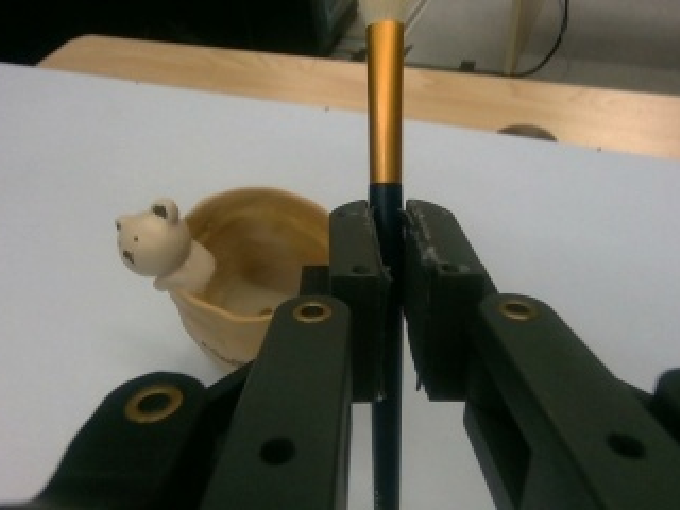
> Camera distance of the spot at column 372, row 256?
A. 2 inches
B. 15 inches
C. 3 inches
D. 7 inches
C.
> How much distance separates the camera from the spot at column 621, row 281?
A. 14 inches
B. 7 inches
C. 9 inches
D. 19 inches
C.
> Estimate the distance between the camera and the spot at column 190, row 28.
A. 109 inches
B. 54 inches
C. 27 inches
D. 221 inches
B.
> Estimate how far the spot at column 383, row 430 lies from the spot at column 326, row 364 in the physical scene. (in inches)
2 inches.
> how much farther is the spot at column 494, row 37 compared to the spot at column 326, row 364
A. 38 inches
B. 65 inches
B.
